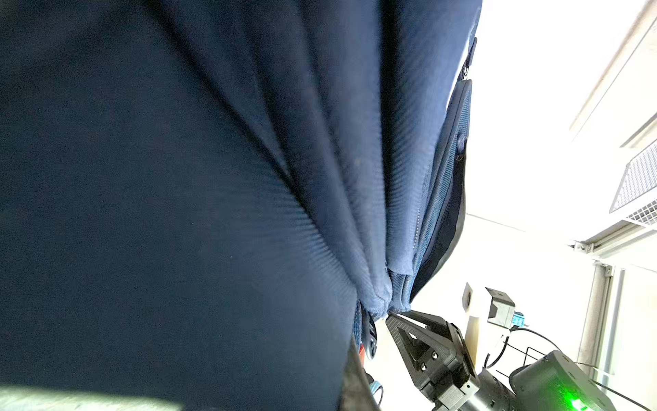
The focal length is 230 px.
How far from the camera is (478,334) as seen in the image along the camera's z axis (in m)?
0.263

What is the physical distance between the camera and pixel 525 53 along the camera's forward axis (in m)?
0.355

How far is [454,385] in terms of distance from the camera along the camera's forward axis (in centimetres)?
25.4

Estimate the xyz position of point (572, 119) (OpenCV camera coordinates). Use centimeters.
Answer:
(42.3, -12.3, 39.7)

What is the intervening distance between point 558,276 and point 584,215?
0.729ft

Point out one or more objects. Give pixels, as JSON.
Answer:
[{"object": "bag", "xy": [178, 178]}]

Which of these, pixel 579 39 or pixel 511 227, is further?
pixel 511 227

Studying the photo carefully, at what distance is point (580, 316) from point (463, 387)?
0.698 m

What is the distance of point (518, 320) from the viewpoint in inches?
10.37

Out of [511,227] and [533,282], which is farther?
[511,227]

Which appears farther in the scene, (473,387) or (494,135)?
(494,135)

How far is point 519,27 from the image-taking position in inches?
13.06

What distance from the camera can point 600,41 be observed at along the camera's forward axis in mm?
304

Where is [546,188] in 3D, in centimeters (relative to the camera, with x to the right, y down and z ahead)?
(53.9, -1.5, 56.6)

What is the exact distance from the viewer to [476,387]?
0.819 feet

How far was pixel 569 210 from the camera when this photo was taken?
592 mm

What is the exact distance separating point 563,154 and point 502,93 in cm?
18.6

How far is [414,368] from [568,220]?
670mm
